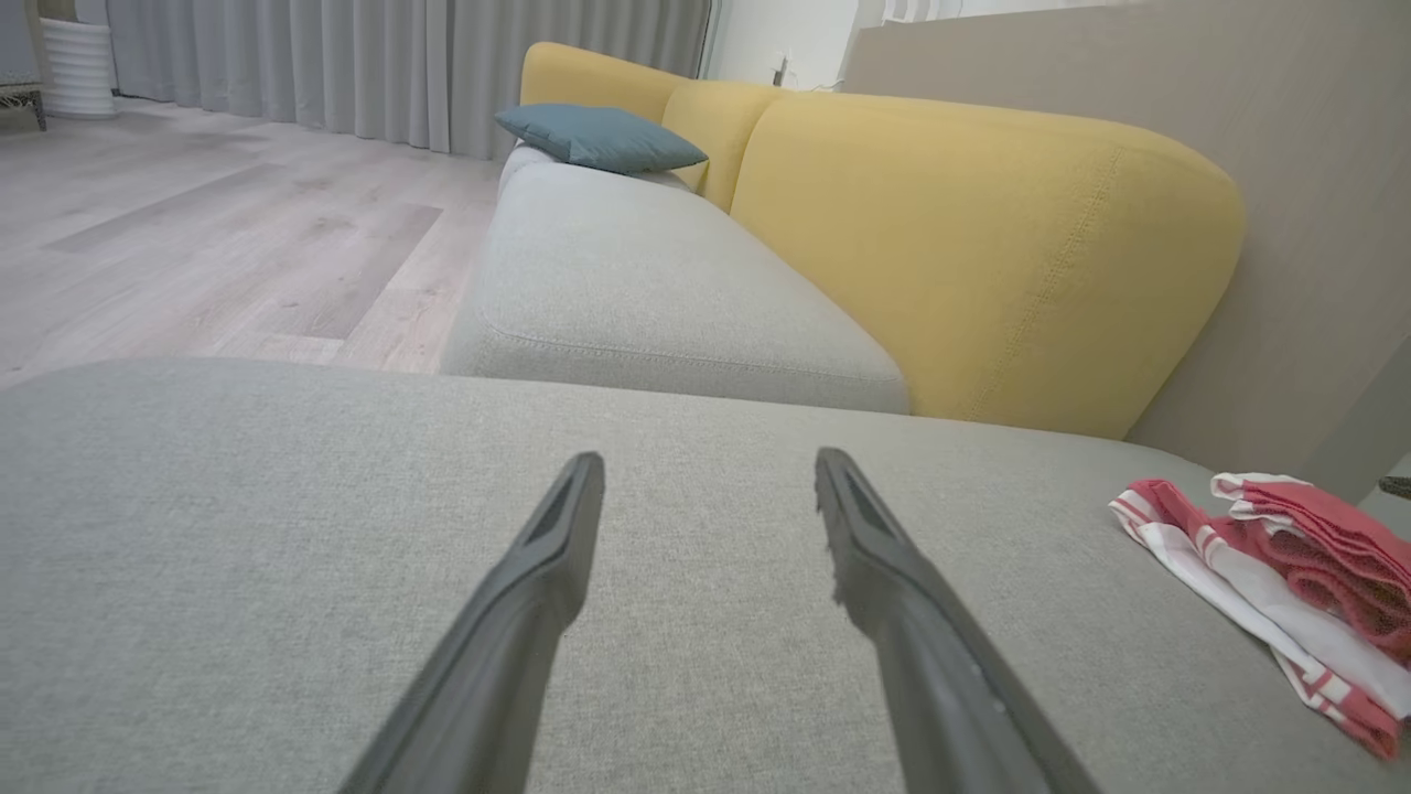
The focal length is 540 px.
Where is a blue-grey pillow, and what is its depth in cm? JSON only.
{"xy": [604, 139], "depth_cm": 149.2}
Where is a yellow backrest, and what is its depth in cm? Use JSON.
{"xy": [1016, 238], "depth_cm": 62.0}
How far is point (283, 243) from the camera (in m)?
1.436
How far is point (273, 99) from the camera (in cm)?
283.4
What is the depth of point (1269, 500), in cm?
31.0
